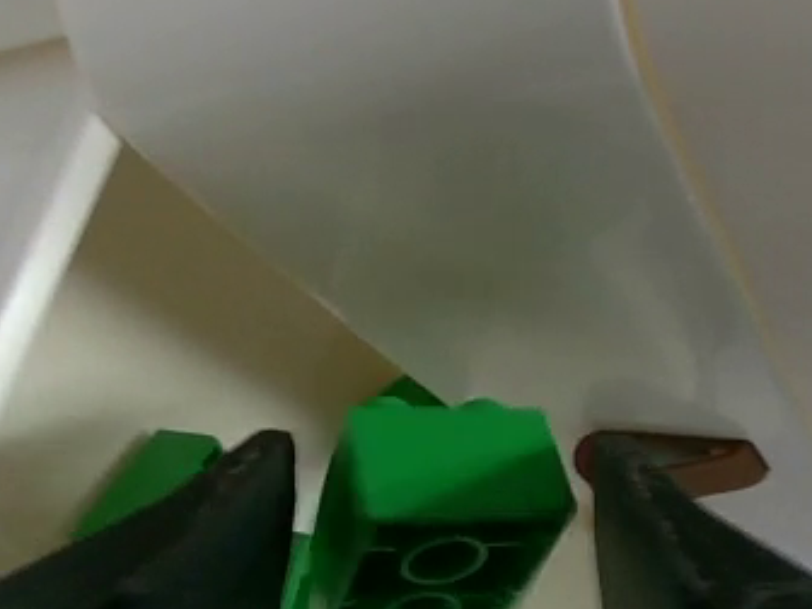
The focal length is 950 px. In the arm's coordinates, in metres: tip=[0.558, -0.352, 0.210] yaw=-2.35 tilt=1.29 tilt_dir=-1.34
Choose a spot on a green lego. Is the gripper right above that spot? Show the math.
Green lego: at (448, 501)
Spot straight below the gripper: (44, 442)
Gap right in the picture ≈ -0.018 m (measured in the arm's xy plane; from this camera angle, the point appears right of the landing spot)
Gap up in the picture ≈ -0.006 m
Picture right, in the arm's axes = (cos(yaw), sin(yaw)) = (cos(-2.35), sin(-2.35)) = (-0.703, -0.711)
Picture up, in the arm's axes = (-sin(yaw), cos(yaw)) = (0.711, -0.703)
Move = gap right · picture right + gap up · picture up = -0.018 · (-0.703, -0.711) + (-0.006) · (0.711, -0.703) = (0.008, 0.017) m
Goal = tip + move = (0.558, -0.352) + (0.008, 0.017) = (0.566, -0.335) m
Length of the move = √(0.008² + 0.017²) = 0.019 m
Lined up (within 0.02 m)? 0.019 < 0.02, so yes
